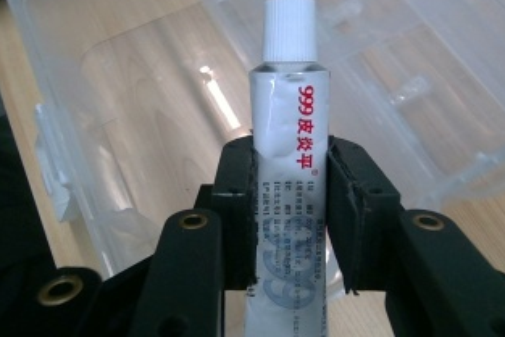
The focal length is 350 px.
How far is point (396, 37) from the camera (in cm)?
37.2
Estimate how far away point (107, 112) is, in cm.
33.4
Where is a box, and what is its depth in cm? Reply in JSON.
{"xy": [462, 34], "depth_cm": 37.5}
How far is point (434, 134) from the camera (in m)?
0.33
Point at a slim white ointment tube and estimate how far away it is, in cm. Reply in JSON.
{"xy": [286, 297], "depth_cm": 9.4}
